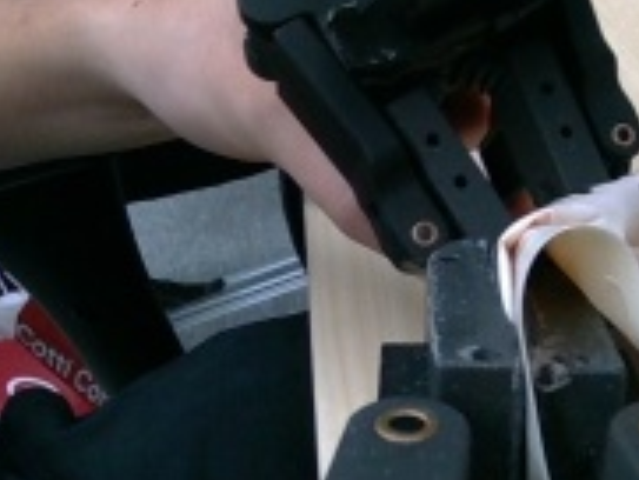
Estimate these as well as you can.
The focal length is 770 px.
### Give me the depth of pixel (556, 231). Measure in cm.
About 9 cm.

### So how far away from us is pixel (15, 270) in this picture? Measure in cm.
About 47 cm.

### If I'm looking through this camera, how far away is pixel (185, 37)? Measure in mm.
About 234 mm.

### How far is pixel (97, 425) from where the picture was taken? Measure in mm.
About 365 mm.

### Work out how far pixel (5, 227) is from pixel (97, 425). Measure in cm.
About 14 cm.

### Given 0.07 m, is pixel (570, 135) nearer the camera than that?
No.

